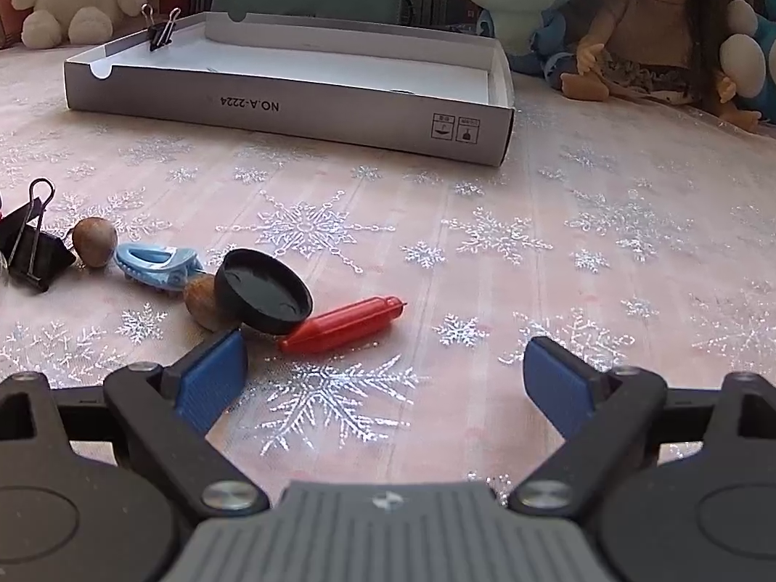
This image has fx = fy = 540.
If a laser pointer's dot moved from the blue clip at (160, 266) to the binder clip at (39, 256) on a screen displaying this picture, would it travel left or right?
left
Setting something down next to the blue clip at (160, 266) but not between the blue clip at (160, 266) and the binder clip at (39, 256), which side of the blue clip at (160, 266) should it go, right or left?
right
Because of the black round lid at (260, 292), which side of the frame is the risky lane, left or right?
left
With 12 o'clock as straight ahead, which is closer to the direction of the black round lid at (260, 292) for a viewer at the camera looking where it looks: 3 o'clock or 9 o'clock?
9 o'clock
